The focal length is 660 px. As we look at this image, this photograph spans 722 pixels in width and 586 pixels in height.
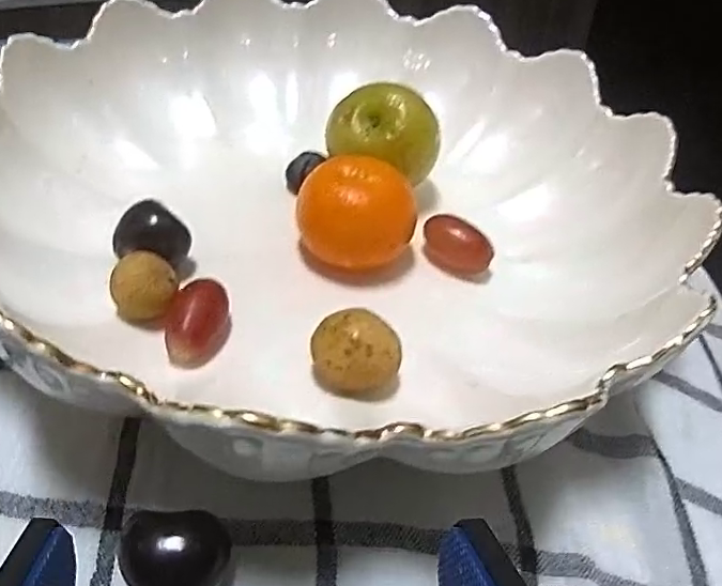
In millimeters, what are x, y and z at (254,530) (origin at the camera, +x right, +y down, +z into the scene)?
(-29, 66, 173)

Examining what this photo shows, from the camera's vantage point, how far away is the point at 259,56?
1.045 feet

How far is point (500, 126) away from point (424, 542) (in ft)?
0.663

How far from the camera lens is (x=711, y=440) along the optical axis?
214mm

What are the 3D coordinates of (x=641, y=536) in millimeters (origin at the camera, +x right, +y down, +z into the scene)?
(90, 72, 182)

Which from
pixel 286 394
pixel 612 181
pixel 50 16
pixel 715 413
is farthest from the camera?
pixel 50 16

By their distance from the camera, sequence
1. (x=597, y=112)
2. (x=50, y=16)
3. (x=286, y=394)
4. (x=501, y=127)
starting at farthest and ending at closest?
(x=50, y=16), (x=501, y=127), (x=597, y=112), (x=286, y=394)

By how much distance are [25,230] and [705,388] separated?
0.264 m

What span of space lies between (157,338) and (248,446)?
0.096m

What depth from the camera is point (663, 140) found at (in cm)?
24.6

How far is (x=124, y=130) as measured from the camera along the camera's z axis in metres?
0.286

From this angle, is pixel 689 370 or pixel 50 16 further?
pixel 50 16

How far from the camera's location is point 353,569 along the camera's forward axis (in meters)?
0.168

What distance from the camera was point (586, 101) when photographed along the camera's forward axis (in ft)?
0.928

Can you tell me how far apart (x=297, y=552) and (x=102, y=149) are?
199 millimetres

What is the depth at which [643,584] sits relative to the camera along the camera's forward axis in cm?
17.1

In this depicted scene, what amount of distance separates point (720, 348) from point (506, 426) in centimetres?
18.0

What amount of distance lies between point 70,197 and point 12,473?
12.2 cm

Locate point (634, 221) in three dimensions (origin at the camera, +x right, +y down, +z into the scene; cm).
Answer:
(10.6, -2.8, 23.8)

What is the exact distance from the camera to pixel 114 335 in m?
0.203

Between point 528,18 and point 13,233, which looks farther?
point 528,18

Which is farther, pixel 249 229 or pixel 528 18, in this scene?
pixel 528 18

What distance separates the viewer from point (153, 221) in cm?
22.0
